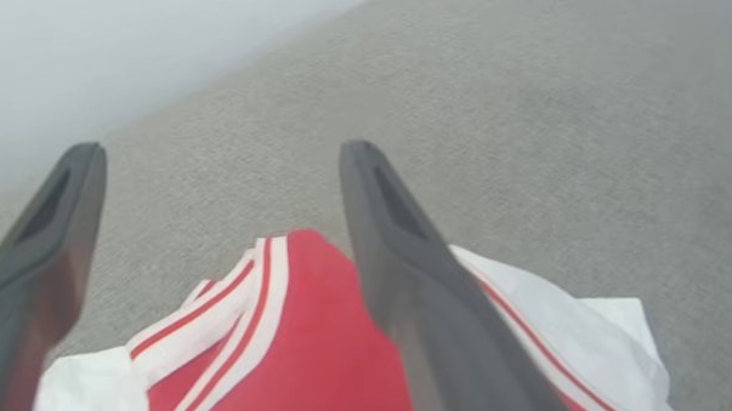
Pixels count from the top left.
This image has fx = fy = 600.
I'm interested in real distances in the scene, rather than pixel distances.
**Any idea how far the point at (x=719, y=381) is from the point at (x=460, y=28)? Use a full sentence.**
As the crow flies, the point at (x=719, y=381) to the point at (x=460, y=28) is 32.4 cm.

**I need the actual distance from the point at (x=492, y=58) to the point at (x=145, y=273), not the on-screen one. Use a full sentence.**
The distance from the point at (x=492, y=58) to the point at (x=145, y=273) is 31.3 cm.

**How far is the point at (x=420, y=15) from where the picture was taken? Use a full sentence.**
The distance from the camera to the point at (x=420, y=15) is 54.6 cm.

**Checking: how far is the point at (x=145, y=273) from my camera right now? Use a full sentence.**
In this image, the depth of the point at (x=145, y=273) is roughly 31.0 cm.

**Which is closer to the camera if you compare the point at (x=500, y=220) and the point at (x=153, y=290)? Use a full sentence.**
Of the point at (x=500, y=220) and the point at (x=153, y=290), the one in front from the camera's view is the point at (x=153, y=290).

